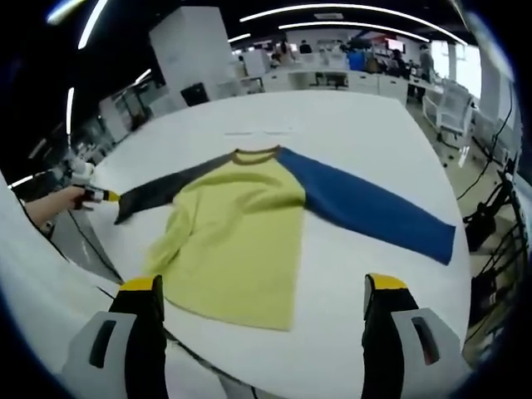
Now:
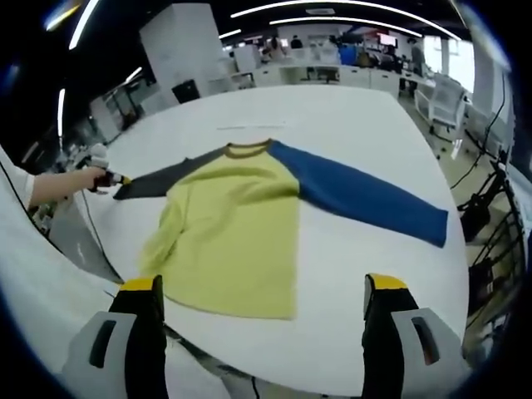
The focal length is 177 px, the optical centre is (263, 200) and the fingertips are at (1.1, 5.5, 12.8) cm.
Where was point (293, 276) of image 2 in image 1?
[293, 285]
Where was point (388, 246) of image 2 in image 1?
[392, 261]
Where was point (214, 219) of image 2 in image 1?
[220, 223]
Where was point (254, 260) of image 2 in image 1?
[257, 269]
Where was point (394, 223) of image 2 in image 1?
[399, 237]
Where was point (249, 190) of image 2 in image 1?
[255, 198]
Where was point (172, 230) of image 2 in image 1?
[179, 234]
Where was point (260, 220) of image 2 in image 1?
[265, 229]
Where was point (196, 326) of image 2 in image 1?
[194, 330]
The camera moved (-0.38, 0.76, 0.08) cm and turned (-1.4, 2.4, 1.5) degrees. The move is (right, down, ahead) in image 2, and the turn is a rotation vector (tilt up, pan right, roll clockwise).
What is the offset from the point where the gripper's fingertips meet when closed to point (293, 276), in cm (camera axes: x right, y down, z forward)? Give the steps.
Same point in image 1: (293, 285)
Lens distortion: small
Without the rotation = (293, 285) rotated by (1.4, -2.4, -1.5) degrees = (287, 279)
Disparity in x = 287 − 293 = -6 px, too small to triangulate
Depth ≈ 22.1 cm
Right of the camera ≈ 4.0 cm
Down from the camera ≈ 10.4 cm
From the fingertips = (right, down, depth) − fingertips = (4.0, 10.4, 22.1) − (1.1, 5.5, 12.8) = (2.9, 4.9, 9.3) cm
Would the fingertips close on that exact spot? no
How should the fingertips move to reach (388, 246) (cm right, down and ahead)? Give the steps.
Same point in image 1: (392, 261)
Lens distortion: too large to triangulate
Depth ≈ 21.1 cm
Right of the camera ≈ 18.9 cm
Down from the camera ≈ 7.0 cm
From the fingertips = (right, down, depth) − fingertips = (18.9, 7.0, 21.1) − (1.1, 5.5, 12.8) = (17.8, 1.5, 8.3) cm
Would the fingertips close on that exact spot? no
